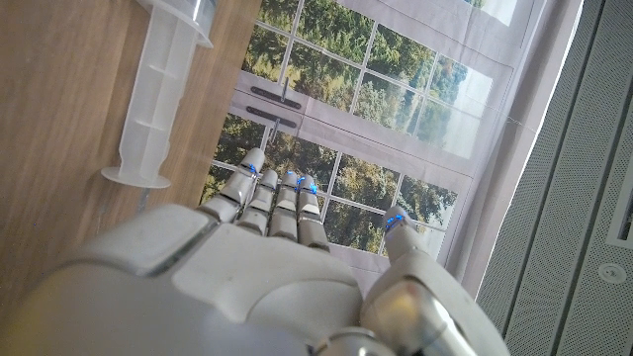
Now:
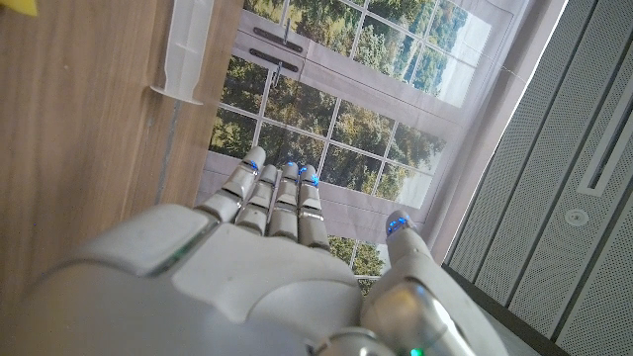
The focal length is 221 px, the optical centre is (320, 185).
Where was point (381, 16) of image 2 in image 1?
[380, 73]
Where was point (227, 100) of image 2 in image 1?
[221, 157]
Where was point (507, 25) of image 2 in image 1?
[509, 78]
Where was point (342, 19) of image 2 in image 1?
[341, 76]
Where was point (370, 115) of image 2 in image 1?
[373, 168]
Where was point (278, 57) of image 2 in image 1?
[275, 114]
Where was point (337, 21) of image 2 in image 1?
[336, 78]
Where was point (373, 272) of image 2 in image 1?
hidden
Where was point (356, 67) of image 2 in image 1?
[357, 121]
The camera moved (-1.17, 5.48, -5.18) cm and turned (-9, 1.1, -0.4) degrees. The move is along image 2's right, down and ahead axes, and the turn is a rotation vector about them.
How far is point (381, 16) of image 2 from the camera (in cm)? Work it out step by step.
In image 1: (380, 73)
Lens distortion: small, but non-square pixels can throw off triangulation
Depth by eye ≈ 60.2 cm
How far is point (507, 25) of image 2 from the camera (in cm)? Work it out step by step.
In image 1: (509, 78)
Lens distortion: small, but non-square pixels can throw off triangulation
Depth by eye ≈ 67.9 cm
